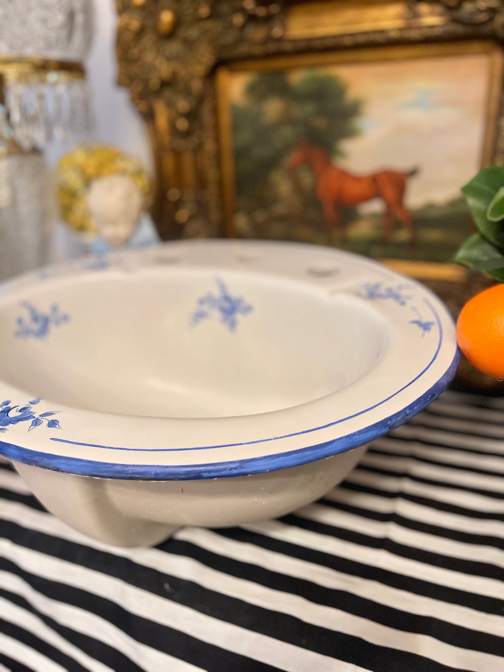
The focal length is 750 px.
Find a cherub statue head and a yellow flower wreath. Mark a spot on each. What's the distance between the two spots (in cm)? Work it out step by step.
Cherub statue head: at (102, 193), depth ≈ 90.8 cm
Yellow flower wreath: at (85, 174), depth ≈ 94.7 cm
Difference in the image plane ≈ 4.2 cm
Depth difference = 94.7 − 90.8 = 3.9 cm
Total distance = √(difference in the image plane² + depth difference²) = √(4.2² + 3.9²) = 5.7 cm
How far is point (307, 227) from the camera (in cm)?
102.4
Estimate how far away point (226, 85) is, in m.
0.999
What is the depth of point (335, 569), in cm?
69.3
